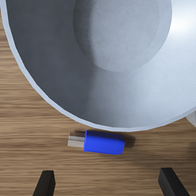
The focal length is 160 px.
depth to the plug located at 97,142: 14.3 cm
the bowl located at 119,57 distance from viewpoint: 12.5 cm
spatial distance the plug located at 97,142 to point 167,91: 7.2 cm
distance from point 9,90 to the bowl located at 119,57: 9.8 cm
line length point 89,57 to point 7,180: 16.6 cm
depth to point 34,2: 8.9 cm
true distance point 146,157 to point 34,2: 16.7 cm
